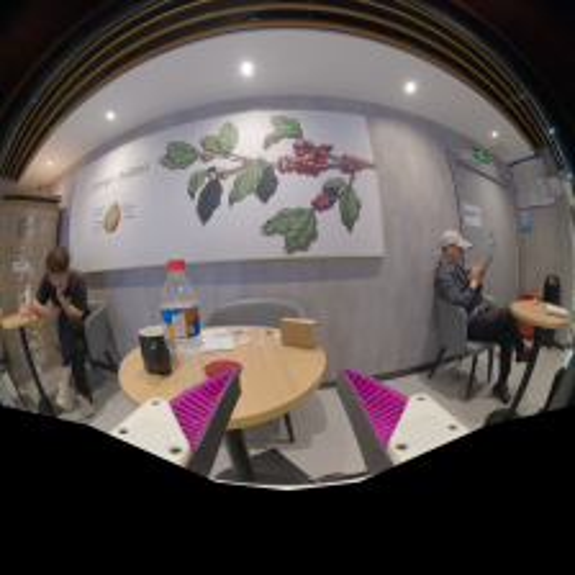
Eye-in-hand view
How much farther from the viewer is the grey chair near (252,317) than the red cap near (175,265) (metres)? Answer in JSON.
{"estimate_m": 1.05}
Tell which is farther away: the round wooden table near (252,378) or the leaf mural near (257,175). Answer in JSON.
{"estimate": "leaf mural"}
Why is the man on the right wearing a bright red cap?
His cap is light beige, not red.
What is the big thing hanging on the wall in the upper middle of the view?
It is a large panel with a picture of a leafy branch with red berries.
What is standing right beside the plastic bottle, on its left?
A dark cup stands next to the bottle on the table.
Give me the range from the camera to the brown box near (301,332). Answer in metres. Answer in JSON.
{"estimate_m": 0.62}
